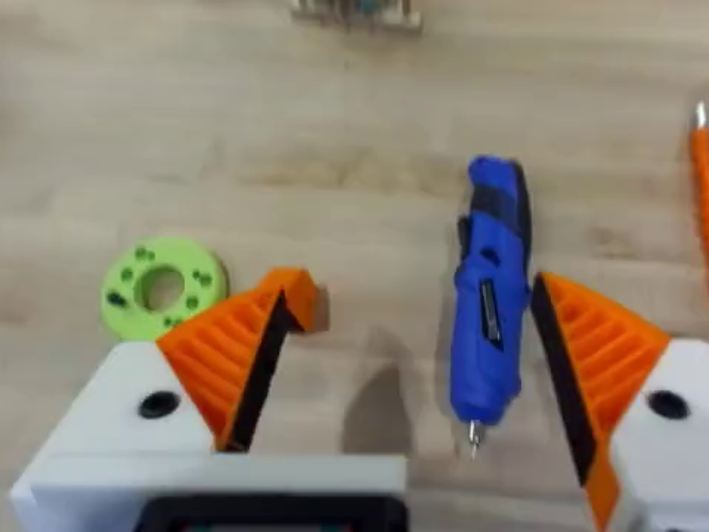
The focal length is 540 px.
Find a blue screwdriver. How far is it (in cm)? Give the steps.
Pixel: (495, 228)
Edge pixels: (483, 438), (499, 158)
Span in pixels = sqrt((499 - 483)**2 + (438 - 158)**2) = 280 px
Real span ~ 20.9 cm
Depth = focal length * real span / span in pixels = 540 * 20.9 / 280 = 40.3 cm
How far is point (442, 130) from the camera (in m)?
0.48
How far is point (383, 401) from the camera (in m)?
0.39
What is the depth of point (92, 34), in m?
0.53
